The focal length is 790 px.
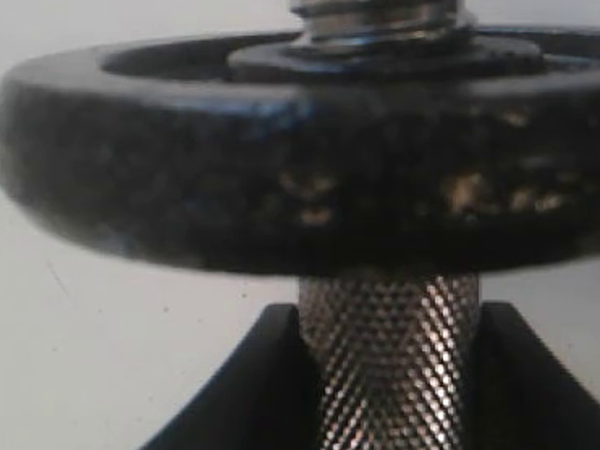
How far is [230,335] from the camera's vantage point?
211 mm

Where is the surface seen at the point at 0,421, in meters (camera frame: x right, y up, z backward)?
(-0.079, -0.052, -0.230)

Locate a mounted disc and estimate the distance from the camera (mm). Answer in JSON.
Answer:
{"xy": [379, 175], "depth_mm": 59}

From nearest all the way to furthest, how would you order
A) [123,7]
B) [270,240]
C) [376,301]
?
[270,240], [376,301], [123,7]

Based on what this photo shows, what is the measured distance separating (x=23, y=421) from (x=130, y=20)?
0.363 feet

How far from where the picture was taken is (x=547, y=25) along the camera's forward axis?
179 millimetres

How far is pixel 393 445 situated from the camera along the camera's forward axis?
0.10 m

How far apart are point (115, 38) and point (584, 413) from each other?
0.17 m

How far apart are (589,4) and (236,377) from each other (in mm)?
131

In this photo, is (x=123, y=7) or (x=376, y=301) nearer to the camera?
(x=376, y=301)

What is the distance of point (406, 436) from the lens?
9.5 cm

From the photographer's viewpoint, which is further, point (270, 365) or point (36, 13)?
point (36, 13)

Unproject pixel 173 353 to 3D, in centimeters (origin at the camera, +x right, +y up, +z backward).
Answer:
(-3.2, -3.3, -21.6)

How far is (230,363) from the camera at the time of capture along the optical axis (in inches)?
3.91

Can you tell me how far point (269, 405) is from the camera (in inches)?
3.52

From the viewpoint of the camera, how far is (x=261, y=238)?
0.06 meters

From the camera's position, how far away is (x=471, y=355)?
0.334 feet

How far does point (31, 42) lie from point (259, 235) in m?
0.18
